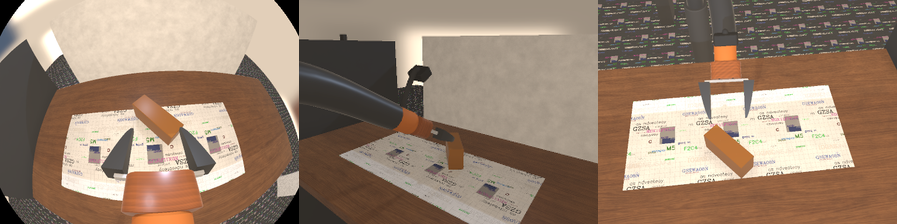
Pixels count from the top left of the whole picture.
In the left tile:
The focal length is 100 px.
Which is nearer in depth, pixel (x=99, y=95) or the block at (x=157, y=119)? The block at (x=157, y=119)
Determine whether pixel (x=134, y=12) is positioned at a distance of less than 20 centimetres from the camera. Reply YES or NO. NO
Between the block at (x=157, y=119) and pixel (x=134, y=12), how far is it (cm)? A rough figure will do. Don't use digits. Fifty-six centimetres
What's the distance to pixel (x=101, y=33) from the camera position (cm)? A rough figure will do. Don't use digits. Forty-five centimetres
